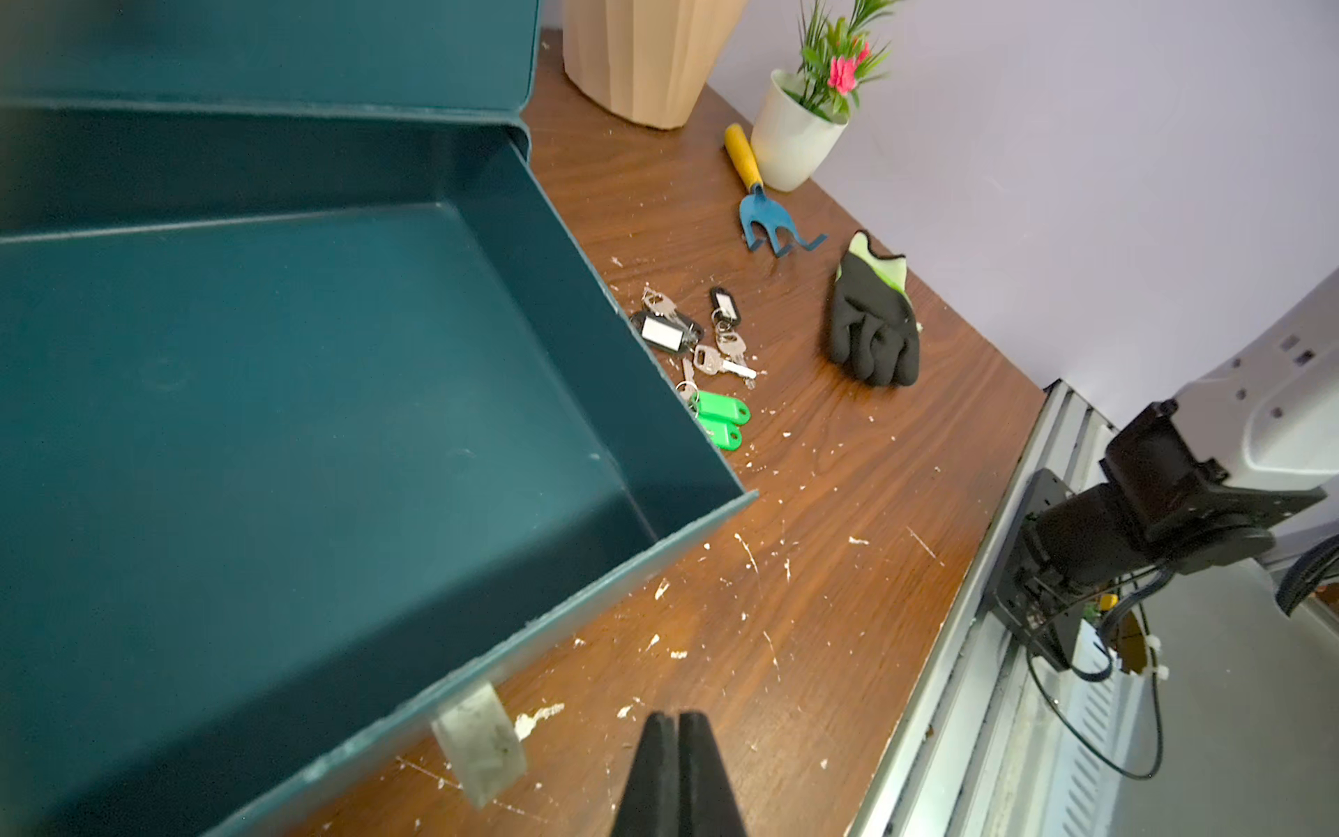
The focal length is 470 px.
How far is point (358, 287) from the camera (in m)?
0.181
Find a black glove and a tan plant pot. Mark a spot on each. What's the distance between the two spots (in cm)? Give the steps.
Black glove: pixel (876, 333), depth ≈ 45.1 cm
Tan plant pot: pixel (639, 47), depth ≈ 46.0 cm
Difference across the image ≈ 35.0 cm
Depth difference = 46.0 − 45.1 = 0.9 cm
Total distance = √(difference across the image² + depth difference²) = √(35.0² + 0.9²) = 35.0 cm
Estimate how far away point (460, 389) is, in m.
0.182
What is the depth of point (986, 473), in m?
0.437
